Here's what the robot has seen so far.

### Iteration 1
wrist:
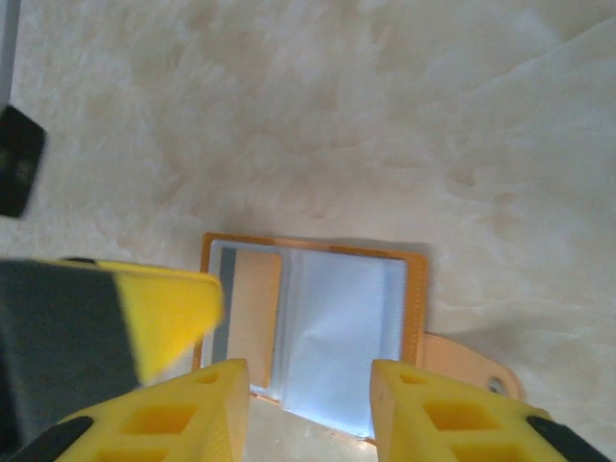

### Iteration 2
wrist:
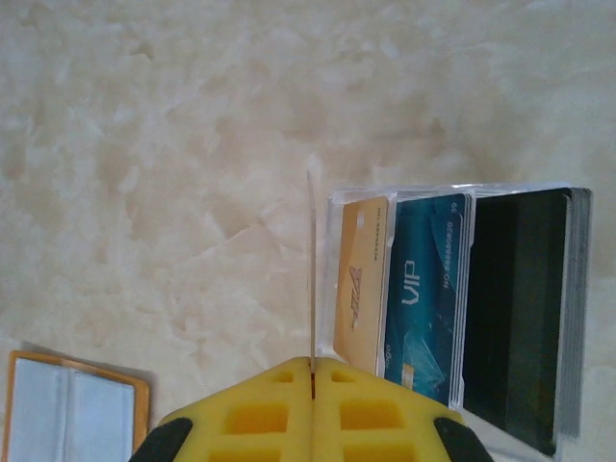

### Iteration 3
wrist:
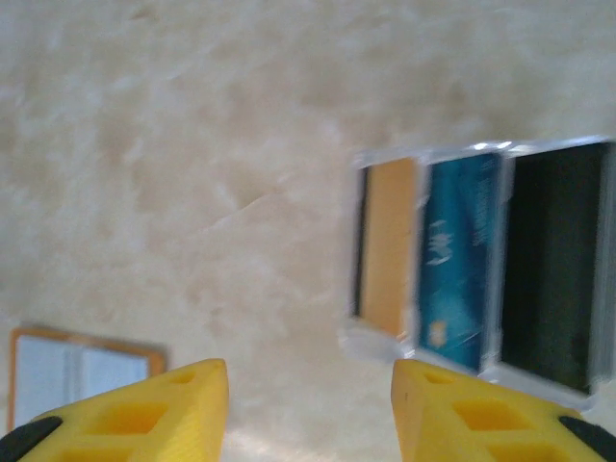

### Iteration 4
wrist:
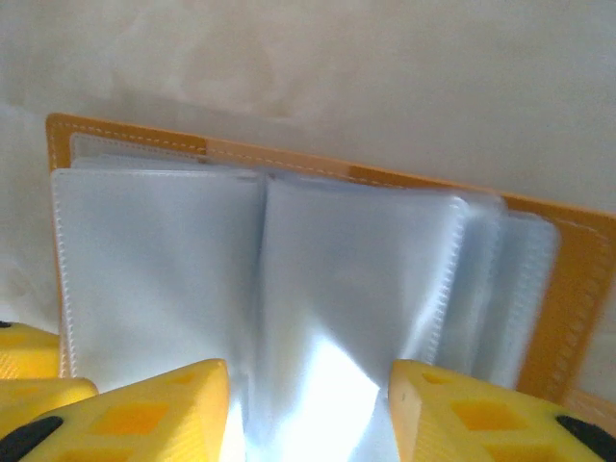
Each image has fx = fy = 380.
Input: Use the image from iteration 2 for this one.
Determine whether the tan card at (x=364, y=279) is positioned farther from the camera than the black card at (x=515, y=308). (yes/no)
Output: yes
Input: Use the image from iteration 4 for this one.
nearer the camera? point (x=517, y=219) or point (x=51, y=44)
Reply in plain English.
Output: Point (x=517, y=219), I think.
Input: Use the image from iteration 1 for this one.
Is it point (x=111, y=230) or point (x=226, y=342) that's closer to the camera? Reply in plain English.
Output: Point (x=226, y=342), it seems.
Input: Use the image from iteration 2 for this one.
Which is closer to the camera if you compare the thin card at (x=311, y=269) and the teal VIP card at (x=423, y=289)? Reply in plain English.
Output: The teal VIP card is the nearer one.
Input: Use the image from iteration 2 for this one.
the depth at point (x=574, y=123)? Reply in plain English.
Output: Roughly 0.189 m.
